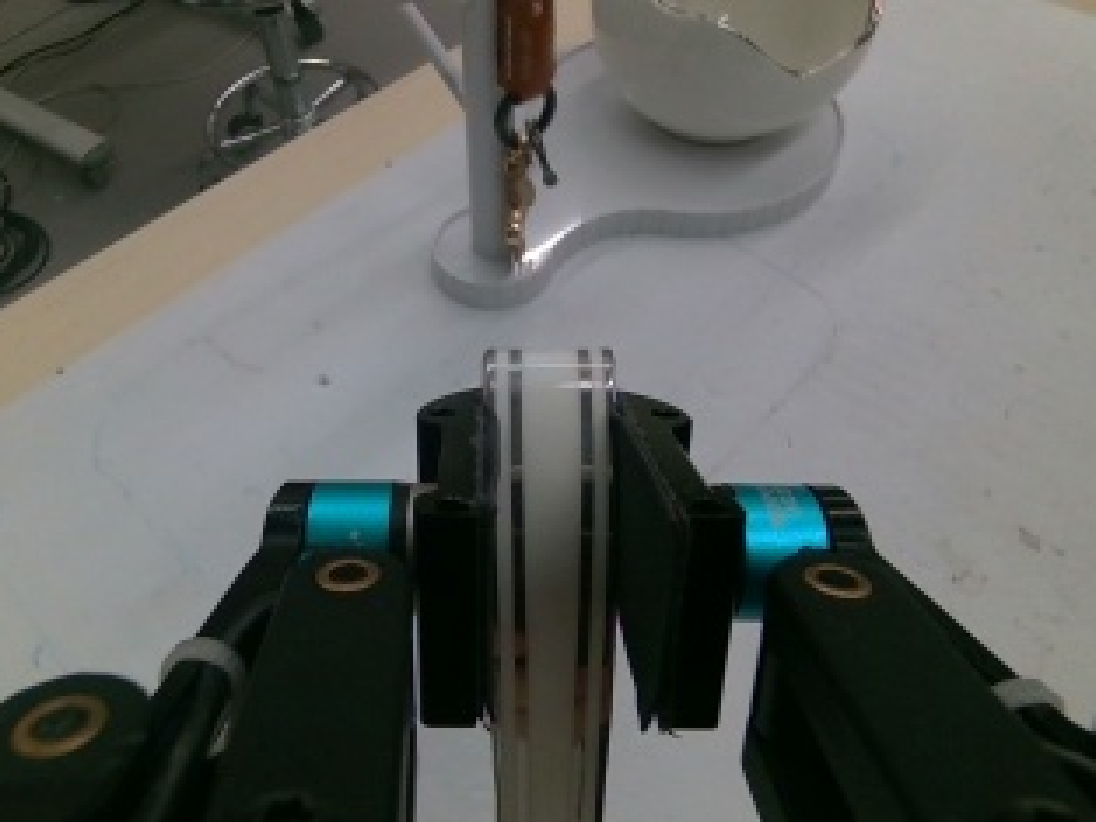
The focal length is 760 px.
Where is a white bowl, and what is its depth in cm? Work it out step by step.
Location: (726, 68)
Opposite edges: (611, 71), (852, 71)
Span in pixels = 852 - 611 = 241 px
Actual span ≈ 10.9 cm
Distance from the camera = focal length * actual span / span in pixels = 760 * 10.9 / 241 = 34.4 cm
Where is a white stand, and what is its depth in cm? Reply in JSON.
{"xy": [660, 183], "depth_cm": 37.8}
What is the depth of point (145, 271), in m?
0.406
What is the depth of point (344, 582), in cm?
7.1
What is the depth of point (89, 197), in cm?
139.4
